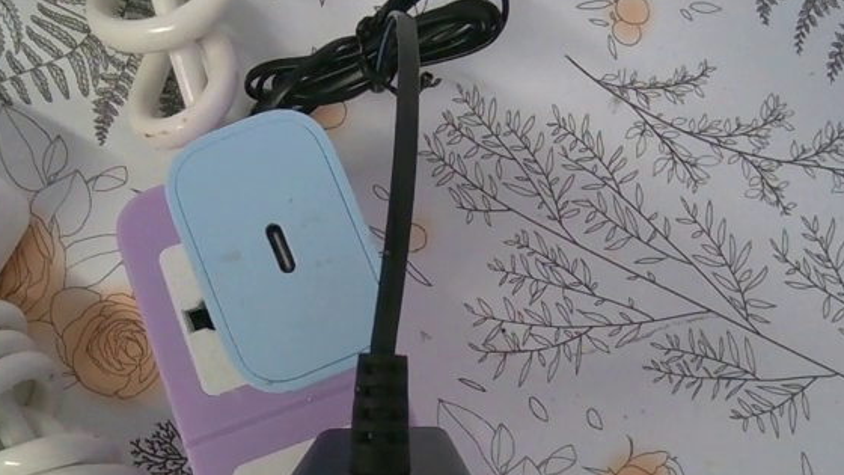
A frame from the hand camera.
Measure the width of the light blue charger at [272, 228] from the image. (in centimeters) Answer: Roughly 2.6 cm.
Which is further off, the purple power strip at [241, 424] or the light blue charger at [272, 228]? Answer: The purple power strip.
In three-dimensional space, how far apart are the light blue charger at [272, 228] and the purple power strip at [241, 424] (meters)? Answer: Roughly 0.053 m.
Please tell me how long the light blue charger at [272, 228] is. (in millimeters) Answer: Roughly 42 mm.
